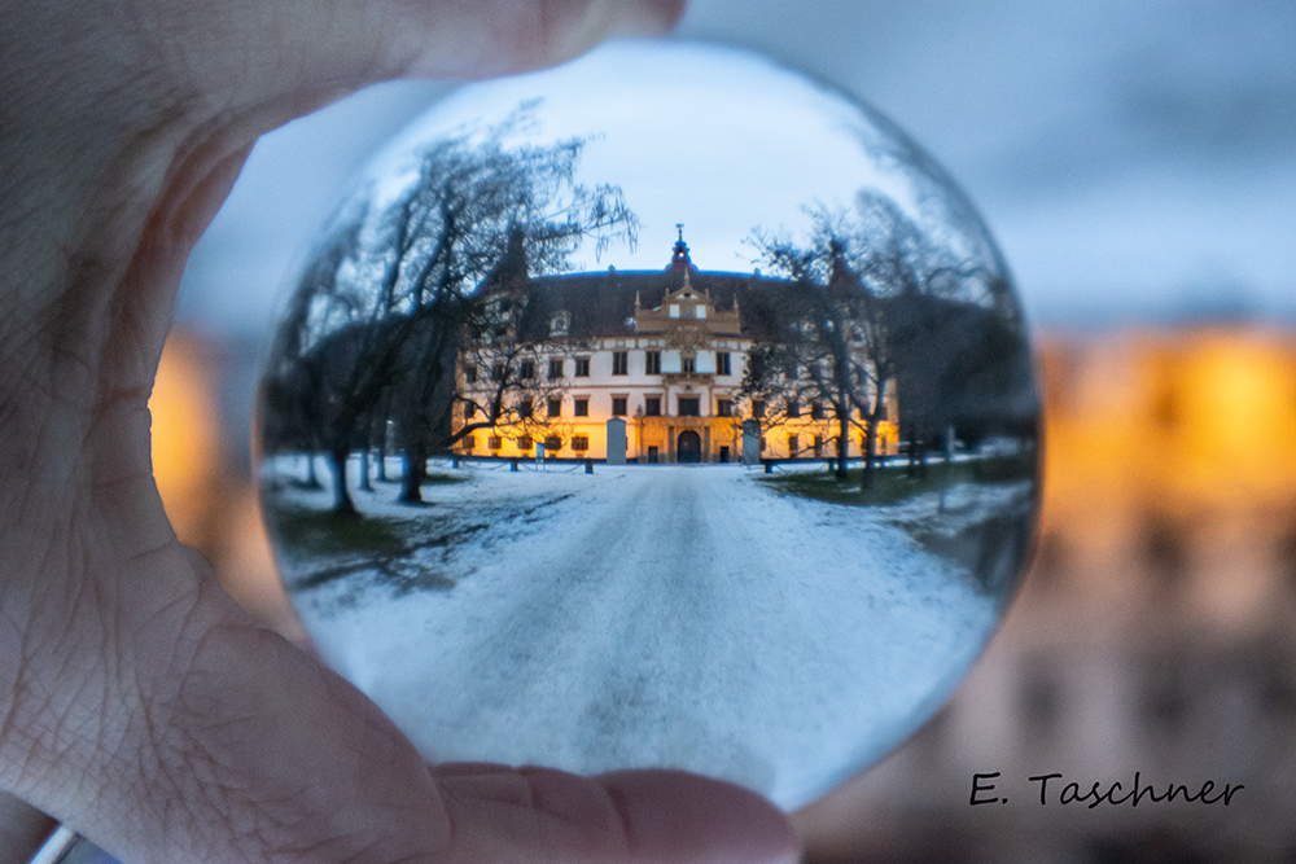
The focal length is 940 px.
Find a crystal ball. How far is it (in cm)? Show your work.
Position in the image: (653, 425)
Edge pixels: (265, 393), (1036, 457)
Size in the image = sqrt((1036 - 265)**2 + (457 - 393)**2) = 774 px
Real size ~ 7.9 cm
Distance = focal length * real size / size in the image = 940 * 7.9 / 774 = 9.6 cm
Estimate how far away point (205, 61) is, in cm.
8.0
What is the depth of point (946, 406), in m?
0.099
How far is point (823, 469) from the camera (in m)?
0.093
